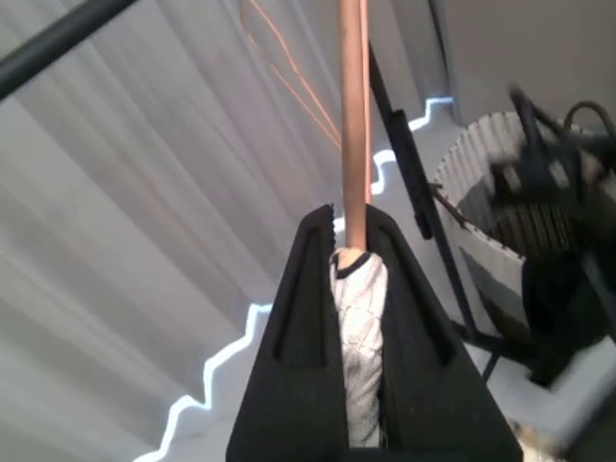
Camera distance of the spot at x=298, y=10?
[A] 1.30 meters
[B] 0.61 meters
A
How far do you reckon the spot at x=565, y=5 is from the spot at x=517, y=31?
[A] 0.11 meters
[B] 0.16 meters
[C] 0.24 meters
B
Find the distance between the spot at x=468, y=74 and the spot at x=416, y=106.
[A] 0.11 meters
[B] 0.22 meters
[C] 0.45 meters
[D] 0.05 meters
B
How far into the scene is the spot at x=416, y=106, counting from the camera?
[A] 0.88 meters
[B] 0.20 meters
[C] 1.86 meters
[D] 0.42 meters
C
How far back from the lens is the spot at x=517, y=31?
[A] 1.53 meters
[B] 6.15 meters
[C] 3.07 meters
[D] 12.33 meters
A
